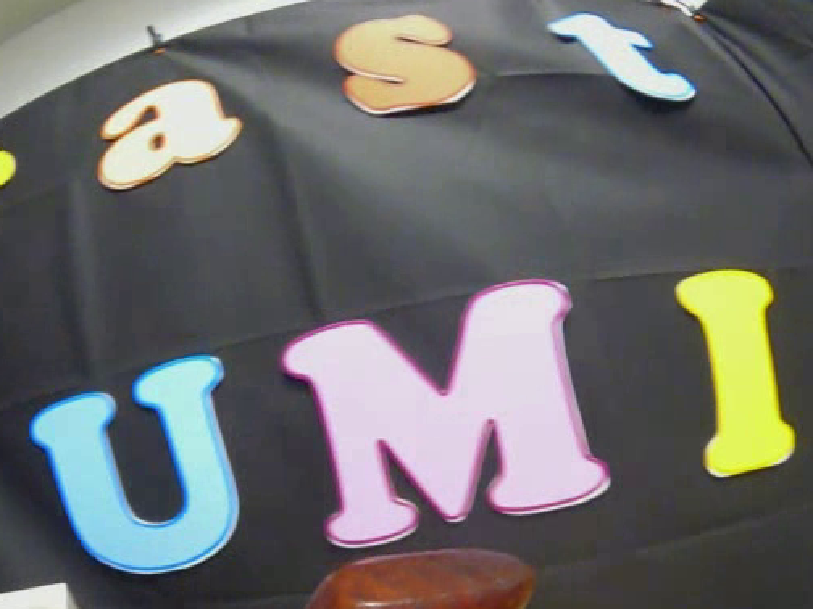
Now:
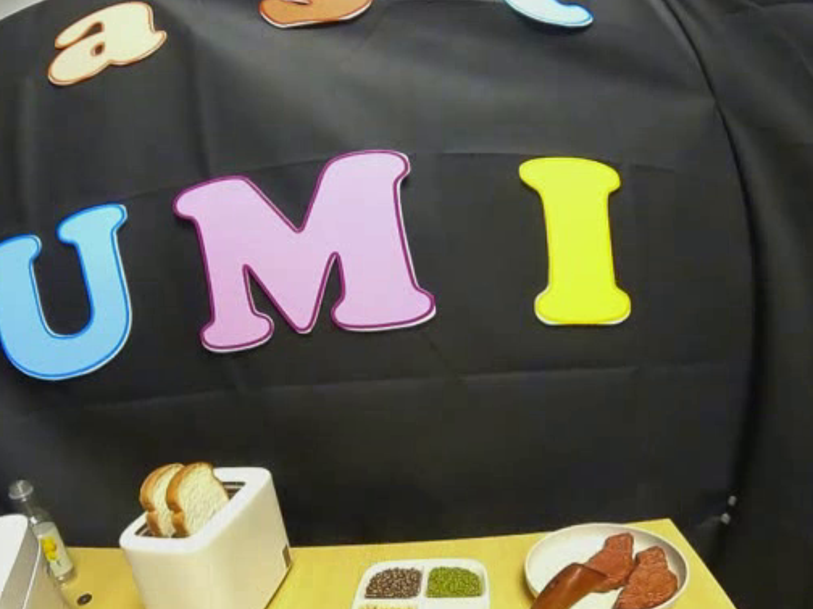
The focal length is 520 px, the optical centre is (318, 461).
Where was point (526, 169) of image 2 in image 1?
[684, 291]
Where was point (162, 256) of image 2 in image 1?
[270, 426]
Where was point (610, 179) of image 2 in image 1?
[764, 291]
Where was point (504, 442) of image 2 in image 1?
out of view
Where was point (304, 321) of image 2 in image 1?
[455, 507]
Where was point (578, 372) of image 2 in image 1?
[747, 524]
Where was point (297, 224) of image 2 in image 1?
[442, 384]
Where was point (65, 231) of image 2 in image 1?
[143, 390]
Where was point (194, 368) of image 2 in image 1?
[316, 563]
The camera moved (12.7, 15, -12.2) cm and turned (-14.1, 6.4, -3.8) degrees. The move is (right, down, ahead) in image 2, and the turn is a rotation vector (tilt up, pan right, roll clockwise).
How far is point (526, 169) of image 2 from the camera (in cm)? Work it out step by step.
Match in image 1: (684, 291)
Lens distortion: too large to triangulate
Depth ≈ 63.4 cm
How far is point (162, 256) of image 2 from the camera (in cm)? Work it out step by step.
Match in image 1: (270, 426)
Lens distortion: too large to triangulate
Depth ≈ 73.5 cm
